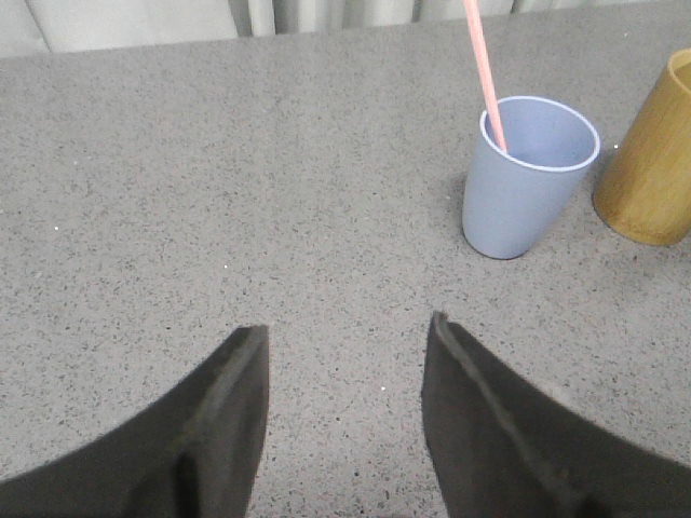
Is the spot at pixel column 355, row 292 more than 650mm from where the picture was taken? no
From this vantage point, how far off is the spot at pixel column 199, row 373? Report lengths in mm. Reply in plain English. Along the camera's viewing axis, the spot at pixel column 199, row 373 is 92mm out.
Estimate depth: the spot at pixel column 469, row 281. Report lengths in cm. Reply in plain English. The distance between the lens and the spot at pixel column 469, row 281 is 40.0cm.
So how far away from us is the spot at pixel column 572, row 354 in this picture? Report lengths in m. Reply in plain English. The spot at pixel column 572, row 354 lies at roughly 0.364m from the camera.
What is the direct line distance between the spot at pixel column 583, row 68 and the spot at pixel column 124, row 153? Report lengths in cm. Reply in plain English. The 3D distance between the spot at pixel column 583, row 68 and the spot at pixel column 124, row 153 comes to 50.3cm.
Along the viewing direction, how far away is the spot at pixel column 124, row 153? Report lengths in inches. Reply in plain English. Along the camera's viewing axis, the spot at pixel column 124, row 153 is 18.5in out.
